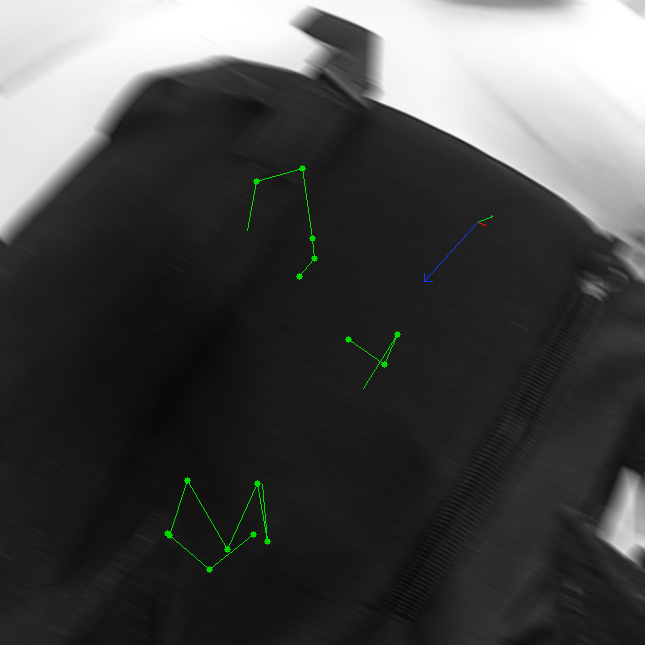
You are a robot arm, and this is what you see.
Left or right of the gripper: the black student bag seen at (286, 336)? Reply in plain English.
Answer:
Relative to my fingers, the black student bag seen at (286, 336) is on my left.
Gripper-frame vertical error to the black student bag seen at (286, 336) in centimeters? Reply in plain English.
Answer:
Aligning the fingers with the black student bag seen at (286, 336), as seen in the wrist camera, takes a vertical move of 1.3 cm up.
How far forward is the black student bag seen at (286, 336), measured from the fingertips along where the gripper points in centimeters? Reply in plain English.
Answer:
Along the gripper's pointing direction, the black student bag seen at (286, 336) lies ahead of the fingertips by 9.9 cm.
